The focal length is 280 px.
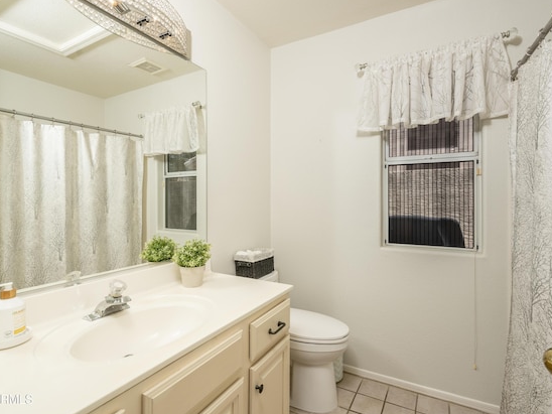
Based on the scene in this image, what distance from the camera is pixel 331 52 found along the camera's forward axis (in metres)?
1.98

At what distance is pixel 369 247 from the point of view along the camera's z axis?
74.4 inches

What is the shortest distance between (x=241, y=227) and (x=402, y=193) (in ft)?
3.64

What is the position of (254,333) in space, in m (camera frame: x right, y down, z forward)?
(-0.08, 0.48, 1.06)

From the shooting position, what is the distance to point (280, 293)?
1238 mm

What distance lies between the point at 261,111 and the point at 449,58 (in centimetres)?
124

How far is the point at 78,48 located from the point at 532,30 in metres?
2.18

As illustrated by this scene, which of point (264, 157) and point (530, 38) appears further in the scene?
point (264, 157)

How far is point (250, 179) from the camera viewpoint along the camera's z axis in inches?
78.9

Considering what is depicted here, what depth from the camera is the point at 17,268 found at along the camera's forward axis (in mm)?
935

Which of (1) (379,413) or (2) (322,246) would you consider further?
(2) (322,246)

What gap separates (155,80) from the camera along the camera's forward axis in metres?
1.34

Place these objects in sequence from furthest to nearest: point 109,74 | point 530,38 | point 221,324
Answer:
point 530,38 > point 109,74 > point 221,324

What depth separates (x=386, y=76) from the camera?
1759mm

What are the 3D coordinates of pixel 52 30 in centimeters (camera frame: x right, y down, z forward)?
(-79, -63, 101)

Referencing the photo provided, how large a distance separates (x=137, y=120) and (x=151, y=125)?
0.07m

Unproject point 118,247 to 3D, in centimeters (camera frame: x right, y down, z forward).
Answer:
(-68, 17, 122)

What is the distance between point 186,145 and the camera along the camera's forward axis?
1513 mm

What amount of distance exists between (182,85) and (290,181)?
102 centimetres

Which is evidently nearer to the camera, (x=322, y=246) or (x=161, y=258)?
(x=161, y=258)

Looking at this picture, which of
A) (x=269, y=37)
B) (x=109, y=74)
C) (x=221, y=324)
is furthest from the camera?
(x=269, y=37)

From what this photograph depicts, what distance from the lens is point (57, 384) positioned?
2.03 ft

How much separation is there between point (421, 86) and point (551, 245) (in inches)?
46.3
